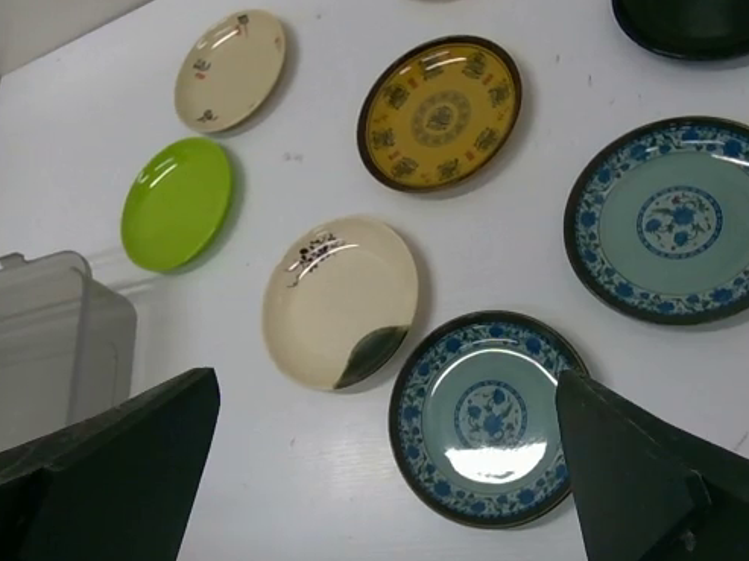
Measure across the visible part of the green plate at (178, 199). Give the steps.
Actual size ~ 15.0 cm
Opposite edges: (145, 268), (209, 140)
Size in the image = sqrt((209 - 145)**2 + (268 - 140)**2) = 143 px
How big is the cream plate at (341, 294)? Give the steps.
Actual size ~ 15.2 cm
Opposite edges: (291, 377), (389, 229)
Size in the image = sqrt((389 - 291)**2 + (377 - 229)**2) = 178 px
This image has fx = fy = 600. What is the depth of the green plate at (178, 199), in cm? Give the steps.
Distance = focal length * actual size / size in the image = 600 * 15.0 / 143 = 62.9 cm
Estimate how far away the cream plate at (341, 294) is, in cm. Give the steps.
Distance = focal length * actual size / size in the image = 600 * 15.2 / 178 = 51.2 cm
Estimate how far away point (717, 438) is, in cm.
36.6
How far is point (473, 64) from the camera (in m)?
0.520
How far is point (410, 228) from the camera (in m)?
0.505
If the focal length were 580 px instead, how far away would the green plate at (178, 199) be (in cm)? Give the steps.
Distance = focal length * actual size / size in the image = 580 * 15.0 / 143 = 60.8 cm
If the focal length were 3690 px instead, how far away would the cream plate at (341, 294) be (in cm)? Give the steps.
Distance = focal length * actual size / size in the image = 3690 * 15.2 / 178 = 315.1 cm
